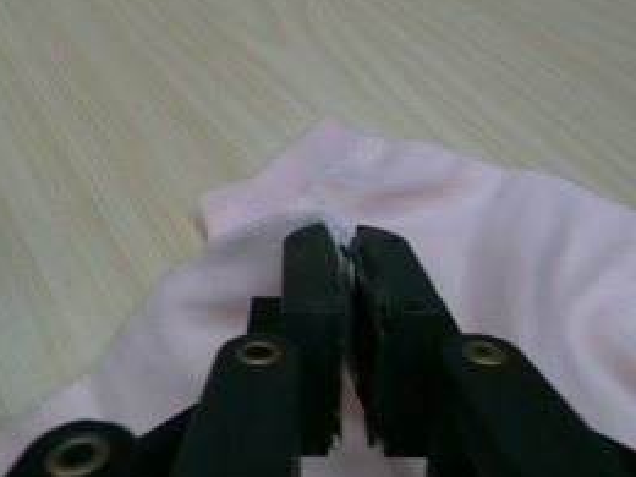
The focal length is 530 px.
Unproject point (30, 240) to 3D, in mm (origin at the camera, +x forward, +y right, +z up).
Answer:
(190, -106, -1)

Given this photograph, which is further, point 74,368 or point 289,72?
point 289,72

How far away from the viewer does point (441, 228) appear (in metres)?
0.189

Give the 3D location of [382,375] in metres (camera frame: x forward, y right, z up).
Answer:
(0.076, 0.009, -0.019)

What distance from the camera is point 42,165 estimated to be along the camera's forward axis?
0.207m

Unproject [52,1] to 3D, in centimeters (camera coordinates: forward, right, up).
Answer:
(25.7, -13.2, 11.8)

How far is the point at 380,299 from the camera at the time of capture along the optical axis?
8.1 centimetres

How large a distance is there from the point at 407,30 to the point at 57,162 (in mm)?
161

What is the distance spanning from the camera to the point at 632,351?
0.550 ft

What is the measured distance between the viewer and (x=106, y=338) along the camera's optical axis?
0.172 meters

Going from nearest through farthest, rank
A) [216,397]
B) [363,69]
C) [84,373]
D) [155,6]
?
[216,397] → [84,373] → [363,69] → [155,6]

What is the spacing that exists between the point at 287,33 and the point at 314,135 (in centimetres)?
6.3

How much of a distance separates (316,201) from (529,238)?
2.96 inches

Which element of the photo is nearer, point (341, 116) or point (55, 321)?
point (55, 321)

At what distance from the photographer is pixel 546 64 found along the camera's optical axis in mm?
228

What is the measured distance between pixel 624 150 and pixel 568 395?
10.0 cm

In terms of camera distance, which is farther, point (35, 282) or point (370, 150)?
point (370, 150)

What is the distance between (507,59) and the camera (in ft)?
0.754

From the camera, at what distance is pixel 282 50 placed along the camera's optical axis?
9.29 inches

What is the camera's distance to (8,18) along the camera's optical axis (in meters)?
0.252

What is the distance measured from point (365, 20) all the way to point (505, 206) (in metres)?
0.112

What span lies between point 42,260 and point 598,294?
0.625ft

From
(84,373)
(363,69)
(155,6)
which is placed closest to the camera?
(84,373)
